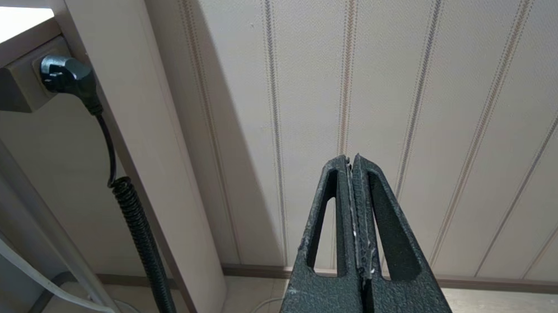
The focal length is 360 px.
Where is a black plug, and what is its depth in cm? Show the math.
Position in the image: (66, 75)
Edge pixels: (68, 93), (83, 64)
Span in pixels = sqrt((83 - 68)**2 + (93 - 64)**2) = 33 px
True span ~ 3.2 cm
Distance = focal length * true span / span in pixels = 360 * 3.2 / 33 = 34.9 cm
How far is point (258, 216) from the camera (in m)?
0.803
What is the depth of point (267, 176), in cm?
71.6
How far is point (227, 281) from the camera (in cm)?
94.5
